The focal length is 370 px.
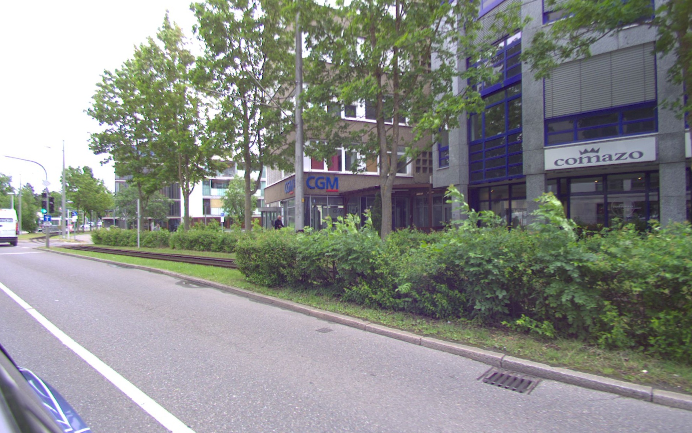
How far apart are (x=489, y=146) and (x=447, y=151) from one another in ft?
7.76

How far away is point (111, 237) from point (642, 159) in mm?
31046

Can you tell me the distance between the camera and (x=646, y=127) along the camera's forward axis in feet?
37.7

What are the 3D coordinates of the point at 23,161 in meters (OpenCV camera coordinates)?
(-20.96, -3.45, 23.50)

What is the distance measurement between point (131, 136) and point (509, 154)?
24.9 metres

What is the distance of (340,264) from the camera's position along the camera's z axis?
6900 mm

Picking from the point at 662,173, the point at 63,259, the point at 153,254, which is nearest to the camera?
the point at 662,173

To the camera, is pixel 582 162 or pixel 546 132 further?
pixel 546 132

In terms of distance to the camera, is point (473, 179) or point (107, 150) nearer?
point (473, 179)

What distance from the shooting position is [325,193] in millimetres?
22109

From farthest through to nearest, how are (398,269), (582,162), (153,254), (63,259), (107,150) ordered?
(107,150), (153,254), (63,259), (582,162), (398,269)

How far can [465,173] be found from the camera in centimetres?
1695

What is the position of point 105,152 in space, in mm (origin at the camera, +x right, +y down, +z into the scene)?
(-16860, -4345, 25405)

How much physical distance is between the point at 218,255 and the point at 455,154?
12.2 meters

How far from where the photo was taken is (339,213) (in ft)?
76.8

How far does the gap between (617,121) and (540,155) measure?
2.37m

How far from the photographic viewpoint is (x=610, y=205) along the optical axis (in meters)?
14.1

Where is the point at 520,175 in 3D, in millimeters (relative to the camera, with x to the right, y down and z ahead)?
(6883, -1588, 14508)

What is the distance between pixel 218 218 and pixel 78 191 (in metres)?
23.8

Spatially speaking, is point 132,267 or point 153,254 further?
point 153,254

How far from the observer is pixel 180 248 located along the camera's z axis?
20.8 m

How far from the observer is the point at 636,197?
13.7 meters

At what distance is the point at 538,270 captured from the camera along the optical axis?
15.0 ft
